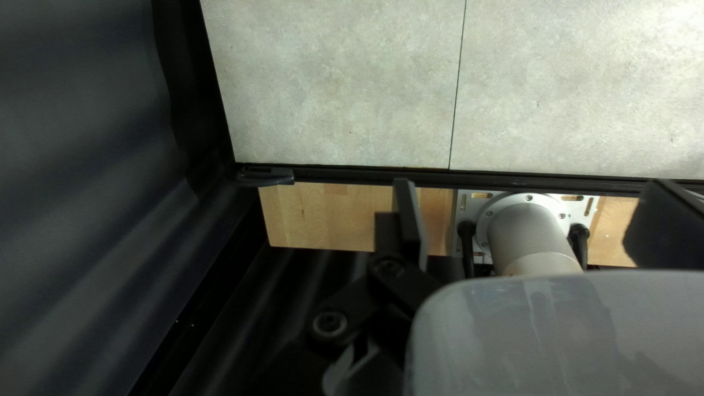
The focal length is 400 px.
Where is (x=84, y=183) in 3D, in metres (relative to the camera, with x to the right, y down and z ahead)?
(-0.343, -0.021, 0.505)

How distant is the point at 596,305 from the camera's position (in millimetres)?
73

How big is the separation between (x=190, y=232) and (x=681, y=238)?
80.0cm

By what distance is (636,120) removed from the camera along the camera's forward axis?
18.17 inches

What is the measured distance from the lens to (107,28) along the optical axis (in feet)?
1.596

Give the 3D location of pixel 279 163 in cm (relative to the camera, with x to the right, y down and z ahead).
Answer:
(-10.3, -5.2, 56.0)

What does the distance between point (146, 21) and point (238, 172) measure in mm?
244

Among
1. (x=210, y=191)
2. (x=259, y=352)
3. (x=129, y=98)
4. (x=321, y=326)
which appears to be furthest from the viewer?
(x=210, y=191)

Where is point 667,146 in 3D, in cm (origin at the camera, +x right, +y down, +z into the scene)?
(37.8, -6.5, 47.3)

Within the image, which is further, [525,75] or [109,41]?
[109,41]

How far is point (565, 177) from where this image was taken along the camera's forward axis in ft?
1.675

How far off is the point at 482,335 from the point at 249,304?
83.4 cm

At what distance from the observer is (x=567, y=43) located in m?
0.429

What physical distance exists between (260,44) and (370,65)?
135 millimetres

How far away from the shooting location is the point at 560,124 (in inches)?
18.76

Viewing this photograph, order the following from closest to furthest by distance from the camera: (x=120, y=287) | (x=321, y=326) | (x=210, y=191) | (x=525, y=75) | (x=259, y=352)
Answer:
1. (x=321, y=326)
2. (x=525, y=75)
3. (x=120, y=287)
4. (x=259, y=352)
5. (x=210, y=191)

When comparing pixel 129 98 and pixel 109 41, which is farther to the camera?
pixel 129 98

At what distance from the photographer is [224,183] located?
91.2 centimetres

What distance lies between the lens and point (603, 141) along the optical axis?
1.575ft

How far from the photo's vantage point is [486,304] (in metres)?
0.075

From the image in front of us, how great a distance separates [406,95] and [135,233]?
470 millimetres

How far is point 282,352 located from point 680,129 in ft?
1.827
